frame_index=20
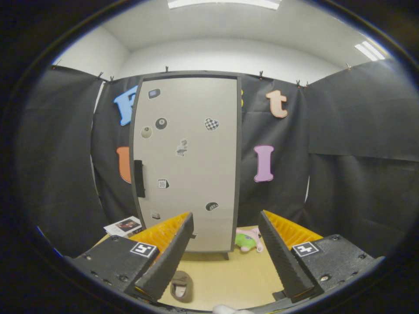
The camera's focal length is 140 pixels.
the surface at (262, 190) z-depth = 1.03 m
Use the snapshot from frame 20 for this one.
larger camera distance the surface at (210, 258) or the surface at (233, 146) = the surface at (210, 258)
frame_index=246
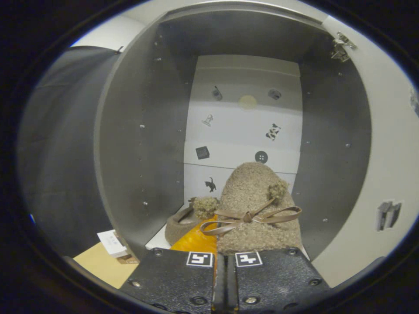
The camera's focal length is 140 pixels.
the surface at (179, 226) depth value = 0.22 m
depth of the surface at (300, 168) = 0.34 m
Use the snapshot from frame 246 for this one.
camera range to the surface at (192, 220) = 0.30 m
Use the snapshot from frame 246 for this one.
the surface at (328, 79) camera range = 0.17 m
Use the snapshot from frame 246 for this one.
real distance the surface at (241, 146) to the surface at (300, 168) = 0.19 m
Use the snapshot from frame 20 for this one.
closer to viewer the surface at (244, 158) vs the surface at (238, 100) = the surface at (238, 100)
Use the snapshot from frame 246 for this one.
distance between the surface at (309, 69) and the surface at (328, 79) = 0.12 m
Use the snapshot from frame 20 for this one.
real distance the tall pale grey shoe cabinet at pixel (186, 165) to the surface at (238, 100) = 0.31 m
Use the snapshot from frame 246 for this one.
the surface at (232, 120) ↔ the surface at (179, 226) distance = 0.34 m
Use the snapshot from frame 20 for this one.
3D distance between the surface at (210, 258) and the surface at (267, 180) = 0.76 m
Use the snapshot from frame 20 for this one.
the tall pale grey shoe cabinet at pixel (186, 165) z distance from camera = 0.46 m
